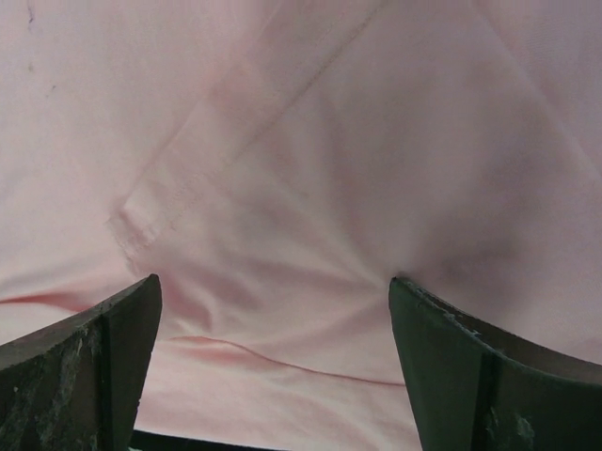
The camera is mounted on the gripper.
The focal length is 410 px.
the pink cloth near (x=272, y=150) forward offset from the fingertips along the approach axis:
40 millimetres
